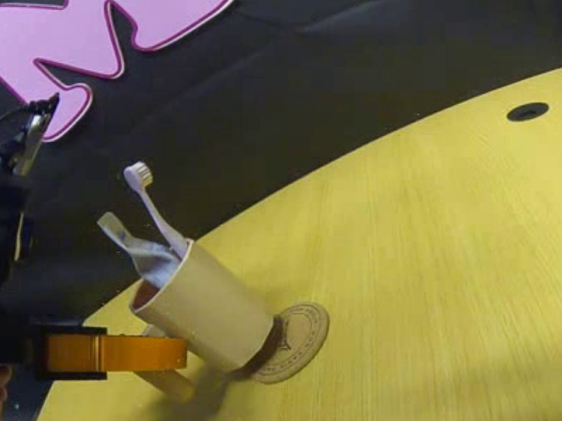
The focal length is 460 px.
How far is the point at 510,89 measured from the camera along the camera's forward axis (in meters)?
0.543

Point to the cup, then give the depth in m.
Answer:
(210,305), 0.345 m

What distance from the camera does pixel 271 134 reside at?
656mm

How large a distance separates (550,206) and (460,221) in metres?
0.080

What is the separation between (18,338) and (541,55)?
0.677m

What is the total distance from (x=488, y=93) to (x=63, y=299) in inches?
34.52

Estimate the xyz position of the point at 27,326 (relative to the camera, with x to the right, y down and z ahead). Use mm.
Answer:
(-166, 67, 249)

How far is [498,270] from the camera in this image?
28.0 centimetres

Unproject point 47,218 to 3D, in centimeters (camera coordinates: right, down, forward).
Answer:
(-41.8, -1.6, 73.8)

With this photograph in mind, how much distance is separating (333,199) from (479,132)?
0.198m

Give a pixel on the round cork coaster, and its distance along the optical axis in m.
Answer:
(301, 333), 0.364 m

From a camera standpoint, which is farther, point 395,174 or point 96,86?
point 96,86

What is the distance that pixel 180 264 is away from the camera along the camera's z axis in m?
0.347

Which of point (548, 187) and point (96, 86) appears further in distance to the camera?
point (96, 86)

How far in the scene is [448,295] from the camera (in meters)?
0.291

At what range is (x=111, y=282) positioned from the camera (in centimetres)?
84.4

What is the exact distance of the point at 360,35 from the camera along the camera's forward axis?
0.558 metres

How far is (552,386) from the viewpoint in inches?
7.05

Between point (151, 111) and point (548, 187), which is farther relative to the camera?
point (151, 111)
